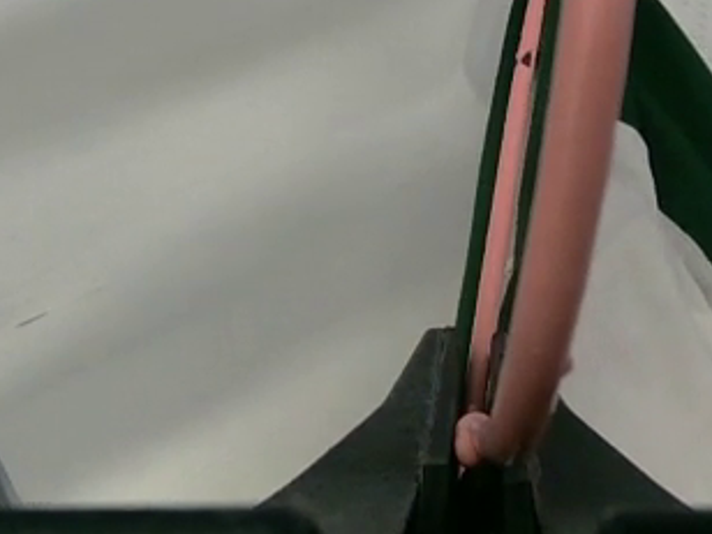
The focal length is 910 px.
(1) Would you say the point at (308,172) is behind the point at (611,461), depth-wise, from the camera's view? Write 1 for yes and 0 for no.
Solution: 1
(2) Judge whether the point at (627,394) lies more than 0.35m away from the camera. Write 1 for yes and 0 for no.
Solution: 1
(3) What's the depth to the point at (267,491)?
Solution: roughly 0.476m
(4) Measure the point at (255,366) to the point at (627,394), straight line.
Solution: roughly 0.207m
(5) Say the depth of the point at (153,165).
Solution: roughly 0.545m
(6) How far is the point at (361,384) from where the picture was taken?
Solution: roughly 0.499m
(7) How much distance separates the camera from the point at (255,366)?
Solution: roughly 0.501m
